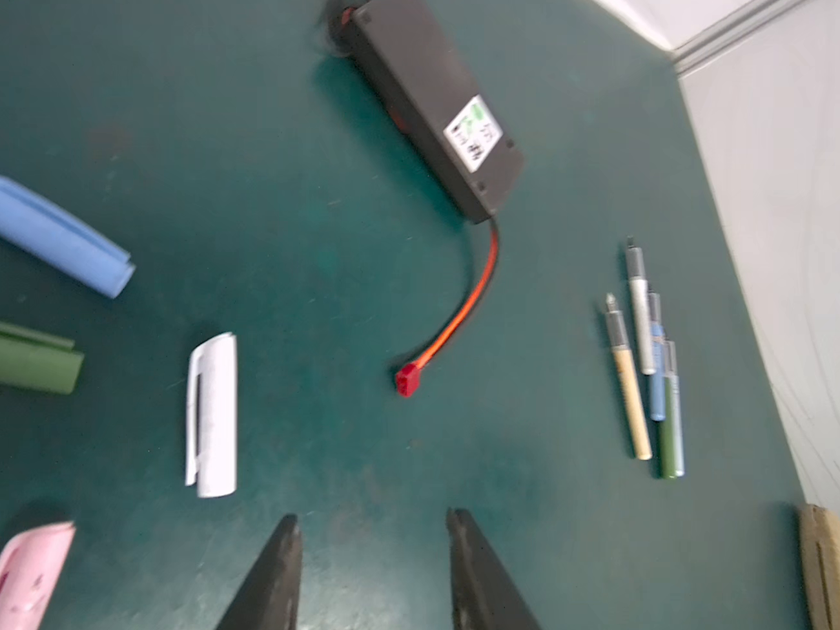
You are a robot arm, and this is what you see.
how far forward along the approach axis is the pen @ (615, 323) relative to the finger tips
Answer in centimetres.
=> Approx. 24.7 cm.
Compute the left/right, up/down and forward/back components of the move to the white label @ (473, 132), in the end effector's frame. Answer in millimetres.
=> Shift 69 mm right, 49 mm up and 233 mm forward.
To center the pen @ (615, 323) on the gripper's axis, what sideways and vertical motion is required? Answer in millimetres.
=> Aligning the claw with the pen @ (615, 323) in the gripper frame takes 204 mm right and 93 mm down.
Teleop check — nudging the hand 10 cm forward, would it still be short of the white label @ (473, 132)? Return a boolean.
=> true
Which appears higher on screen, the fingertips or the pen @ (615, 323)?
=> In the photo, the pen @ (615, 323) appears higher than the fingertips.
